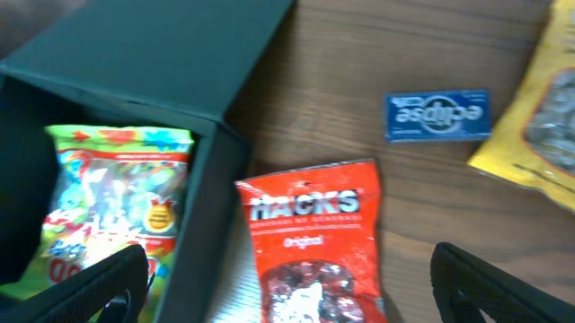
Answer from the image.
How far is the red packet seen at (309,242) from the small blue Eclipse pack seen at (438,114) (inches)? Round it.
About 6 inches.
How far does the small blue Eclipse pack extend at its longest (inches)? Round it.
About 3 inches.
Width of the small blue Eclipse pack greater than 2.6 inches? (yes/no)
No.
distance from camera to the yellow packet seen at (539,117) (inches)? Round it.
About 8 inches.
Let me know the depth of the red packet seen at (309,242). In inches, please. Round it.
About 9 inches.
